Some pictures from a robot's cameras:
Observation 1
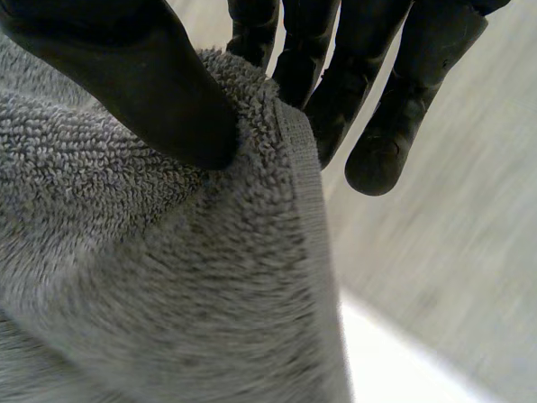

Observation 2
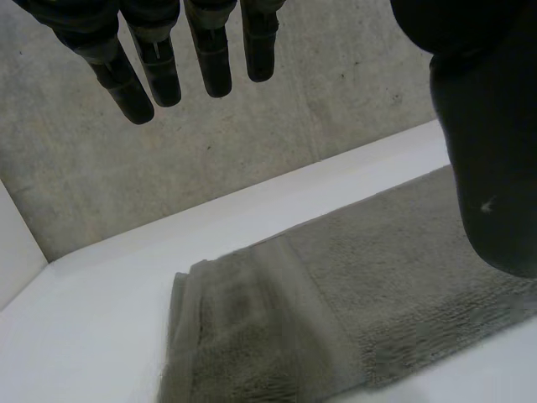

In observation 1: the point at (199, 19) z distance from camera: 71.8 cm
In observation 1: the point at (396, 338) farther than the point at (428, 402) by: 11.5 cm
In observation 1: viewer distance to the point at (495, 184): 47.4 cm
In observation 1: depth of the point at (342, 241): 57.4 cm
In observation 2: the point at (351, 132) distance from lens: 71.0 cm
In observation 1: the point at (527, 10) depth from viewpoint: 45.7 cm
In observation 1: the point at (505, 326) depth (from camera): 47.0 cm
